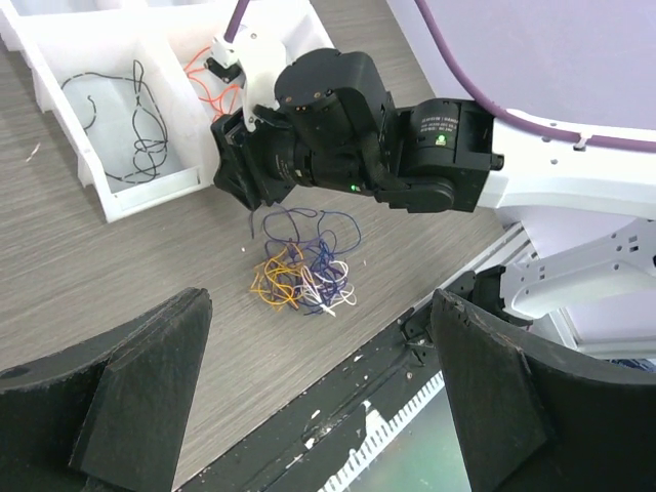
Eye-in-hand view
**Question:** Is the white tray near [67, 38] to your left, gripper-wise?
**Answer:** Yes.

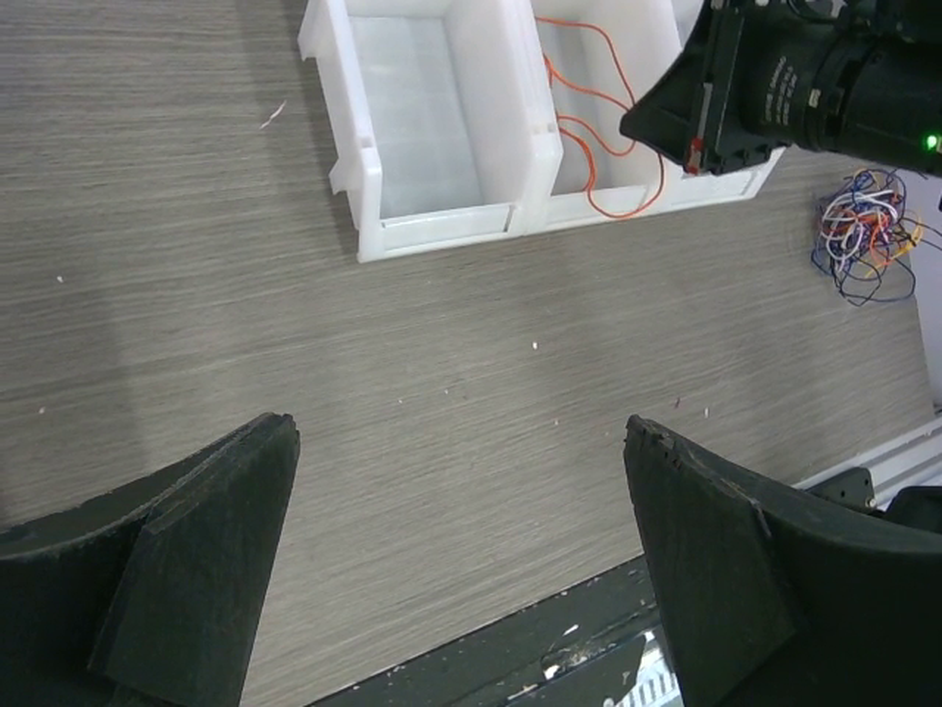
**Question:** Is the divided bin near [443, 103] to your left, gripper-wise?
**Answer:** Yes.

